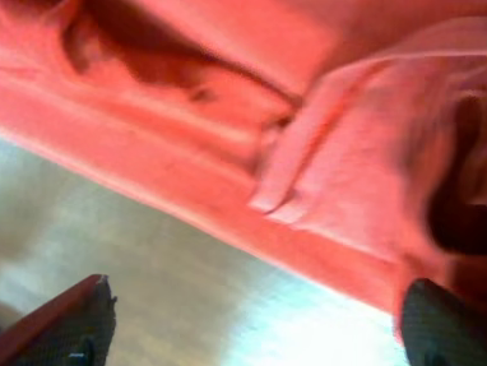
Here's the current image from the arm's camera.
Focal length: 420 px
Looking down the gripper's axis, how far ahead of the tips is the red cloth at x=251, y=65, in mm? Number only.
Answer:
52
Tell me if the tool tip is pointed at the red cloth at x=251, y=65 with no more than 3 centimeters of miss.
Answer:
No
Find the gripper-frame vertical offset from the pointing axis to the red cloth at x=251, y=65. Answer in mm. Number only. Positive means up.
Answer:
41
